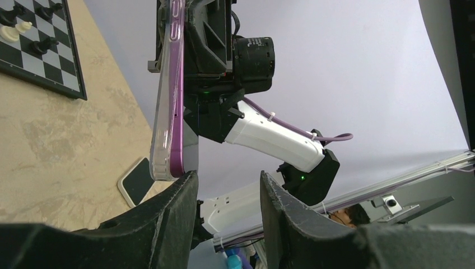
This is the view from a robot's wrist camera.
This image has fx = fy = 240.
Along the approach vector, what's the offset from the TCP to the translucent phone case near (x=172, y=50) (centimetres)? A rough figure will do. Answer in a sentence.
The along-axis distance from the fingertips to the translucent phone case near (x=172, y=50) works out to 5 centimetres.
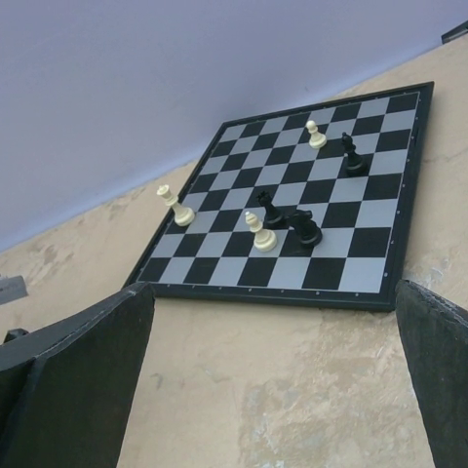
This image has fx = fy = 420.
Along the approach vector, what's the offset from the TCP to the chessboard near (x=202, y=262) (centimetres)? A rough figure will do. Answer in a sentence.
The along-axis distance from the fingertips to the chessboard near (x=202, y=262) works out to 22 centimetres.
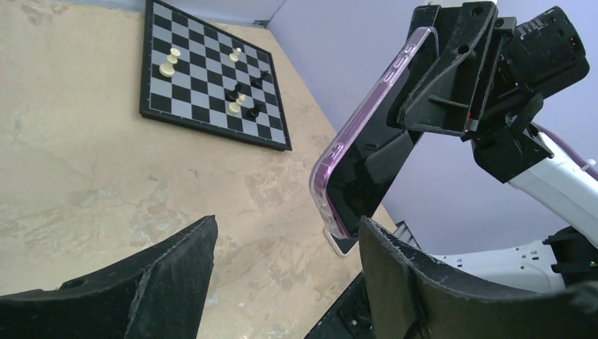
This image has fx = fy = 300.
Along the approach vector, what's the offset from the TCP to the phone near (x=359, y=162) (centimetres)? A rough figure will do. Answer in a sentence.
The along-axis distance from the fingertips to the phone near (x=359, y=162) works out to 4 centimetres.
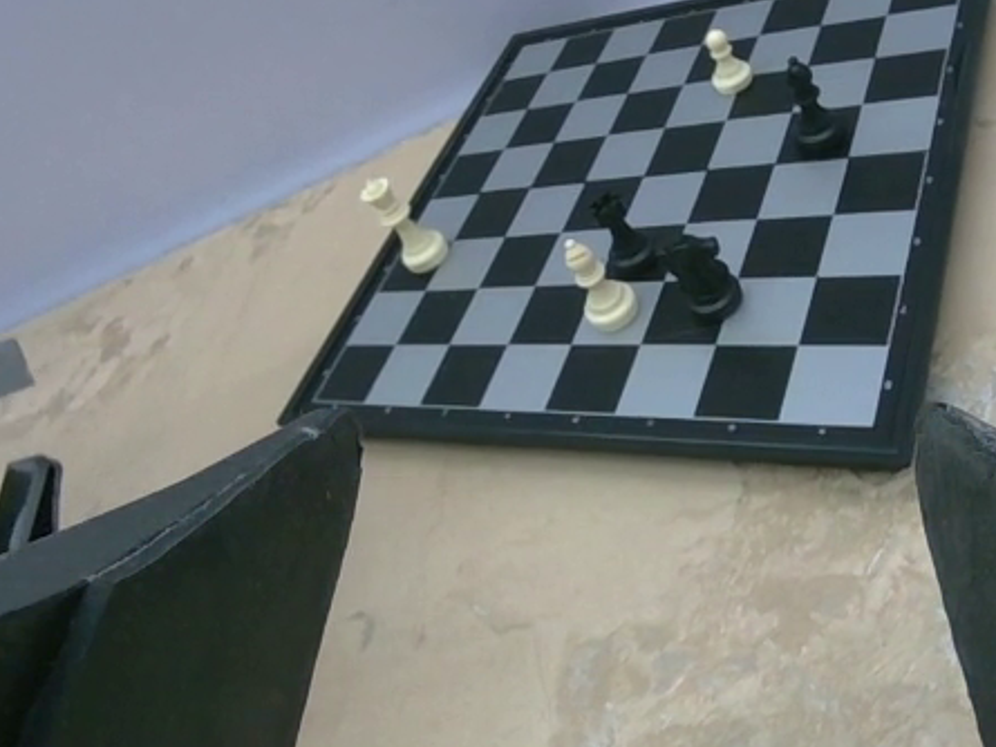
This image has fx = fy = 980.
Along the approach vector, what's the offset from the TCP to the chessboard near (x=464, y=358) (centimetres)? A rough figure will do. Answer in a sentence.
The along-axis distance from the fingertips to the chessboard near (x=464, y=358) works out to 22 centimetres.
